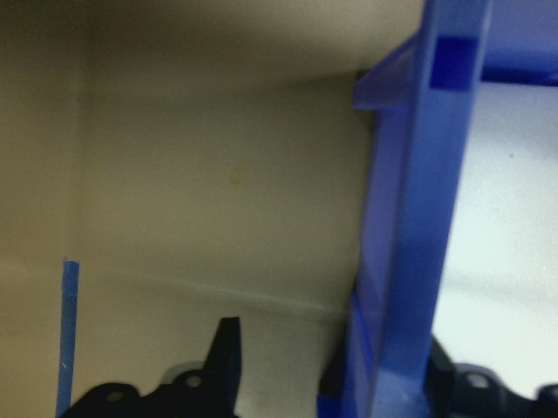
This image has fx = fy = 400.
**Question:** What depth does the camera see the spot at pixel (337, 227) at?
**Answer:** 9.0 inches

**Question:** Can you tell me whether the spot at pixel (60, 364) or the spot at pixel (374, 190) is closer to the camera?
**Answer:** The spot at pixel (374, 190)

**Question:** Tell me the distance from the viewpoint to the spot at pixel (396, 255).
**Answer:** 3.7 inches

